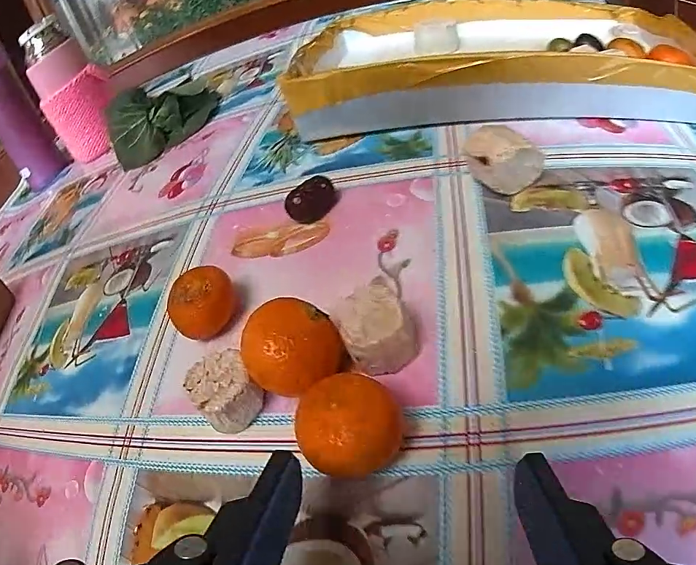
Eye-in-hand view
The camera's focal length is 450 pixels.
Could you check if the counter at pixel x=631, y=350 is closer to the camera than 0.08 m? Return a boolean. false
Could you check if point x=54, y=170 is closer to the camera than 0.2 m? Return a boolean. false
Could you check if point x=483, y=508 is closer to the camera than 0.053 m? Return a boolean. false
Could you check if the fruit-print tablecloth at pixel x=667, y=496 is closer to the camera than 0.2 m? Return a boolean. true
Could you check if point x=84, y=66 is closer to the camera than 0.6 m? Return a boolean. true
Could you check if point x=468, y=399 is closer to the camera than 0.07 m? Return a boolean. false
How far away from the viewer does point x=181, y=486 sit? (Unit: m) About 0.150 m.
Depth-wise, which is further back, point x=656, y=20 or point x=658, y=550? Point x=656, y=20 is further away.
